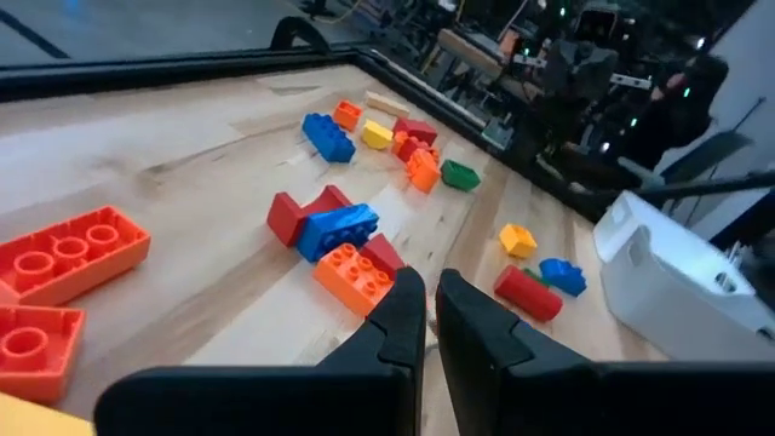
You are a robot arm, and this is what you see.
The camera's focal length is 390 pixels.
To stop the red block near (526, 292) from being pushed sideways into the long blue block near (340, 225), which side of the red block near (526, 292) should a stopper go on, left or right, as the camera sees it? left
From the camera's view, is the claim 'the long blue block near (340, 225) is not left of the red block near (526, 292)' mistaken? yes
